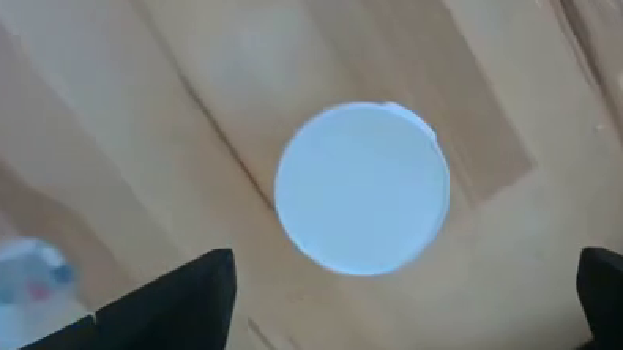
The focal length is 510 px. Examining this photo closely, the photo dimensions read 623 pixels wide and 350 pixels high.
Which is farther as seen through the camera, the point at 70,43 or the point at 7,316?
the point at 7,316

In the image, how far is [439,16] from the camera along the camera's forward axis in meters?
0.19

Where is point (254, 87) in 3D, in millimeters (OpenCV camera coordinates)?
(-20, -33, 197)

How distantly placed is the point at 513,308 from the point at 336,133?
0.13m

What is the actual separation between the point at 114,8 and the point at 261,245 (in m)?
0.10

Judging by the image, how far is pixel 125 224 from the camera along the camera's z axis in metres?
0.21

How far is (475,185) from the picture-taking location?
0.20 m

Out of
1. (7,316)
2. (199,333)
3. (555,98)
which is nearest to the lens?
(199,333)

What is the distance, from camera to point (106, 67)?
7.84 inches

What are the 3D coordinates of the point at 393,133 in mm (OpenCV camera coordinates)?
(22, -11, 135)

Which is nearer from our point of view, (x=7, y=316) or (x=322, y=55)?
(x=322, y=55)

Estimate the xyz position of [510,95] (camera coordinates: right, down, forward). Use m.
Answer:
(0.077, -0.031, 0.192)

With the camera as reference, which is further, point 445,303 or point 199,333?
point 445,303

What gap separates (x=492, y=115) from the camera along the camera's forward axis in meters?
0.19

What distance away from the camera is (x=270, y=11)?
0.19 m

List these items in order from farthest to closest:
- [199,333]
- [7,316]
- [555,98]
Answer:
[7,316]
[555,98]
[199,333]

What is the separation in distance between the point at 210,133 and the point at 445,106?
3.54 inches

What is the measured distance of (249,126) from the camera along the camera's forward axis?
0.20 m

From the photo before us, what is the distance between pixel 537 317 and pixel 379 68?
0.12 m

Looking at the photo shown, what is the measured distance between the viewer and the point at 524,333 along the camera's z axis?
0.21 meters

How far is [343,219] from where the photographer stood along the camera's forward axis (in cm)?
13.7

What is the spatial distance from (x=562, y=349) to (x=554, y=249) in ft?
0.15

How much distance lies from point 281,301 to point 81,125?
0.10 m
